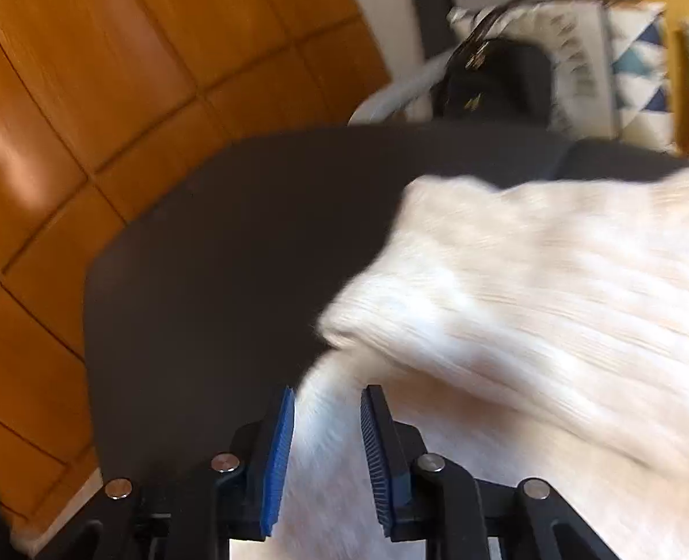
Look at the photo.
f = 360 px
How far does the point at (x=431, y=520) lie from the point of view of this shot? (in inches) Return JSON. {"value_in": 2.3}
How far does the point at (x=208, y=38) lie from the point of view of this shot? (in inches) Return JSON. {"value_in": 31.1}
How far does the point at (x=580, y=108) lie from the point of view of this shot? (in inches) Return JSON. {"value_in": 19.9}
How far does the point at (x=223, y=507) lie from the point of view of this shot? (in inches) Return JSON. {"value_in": 2.4}
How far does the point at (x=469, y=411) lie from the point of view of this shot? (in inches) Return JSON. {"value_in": 5.7}
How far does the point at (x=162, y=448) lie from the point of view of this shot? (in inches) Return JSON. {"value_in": 8.3}
